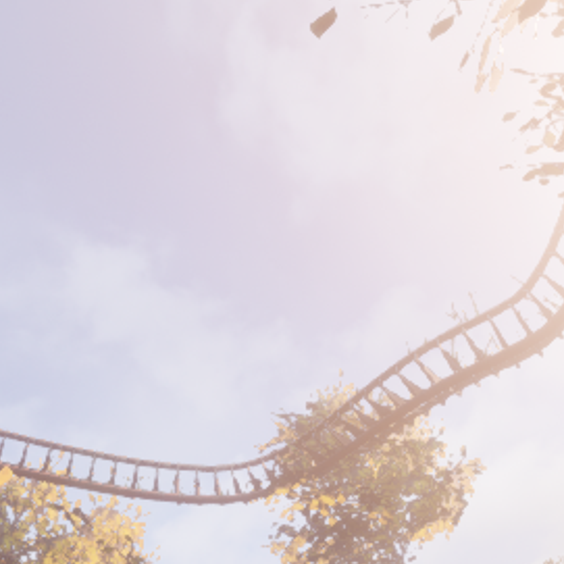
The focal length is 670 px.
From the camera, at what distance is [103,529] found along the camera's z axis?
27912mm

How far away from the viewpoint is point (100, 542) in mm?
26209

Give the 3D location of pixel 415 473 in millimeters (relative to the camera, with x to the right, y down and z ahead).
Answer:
(5559, 7962, 26043)

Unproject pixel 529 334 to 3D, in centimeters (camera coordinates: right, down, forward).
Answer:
(775, 170, 1987)

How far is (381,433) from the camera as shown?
25141 millimetres

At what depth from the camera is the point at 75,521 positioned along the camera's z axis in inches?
1067

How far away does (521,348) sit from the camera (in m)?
19.8

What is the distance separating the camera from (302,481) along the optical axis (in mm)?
25335

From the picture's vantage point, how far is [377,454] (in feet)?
90.5

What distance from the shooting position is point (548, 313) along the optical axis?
19839 mm

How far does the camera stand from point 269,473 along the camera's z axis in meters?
27.6
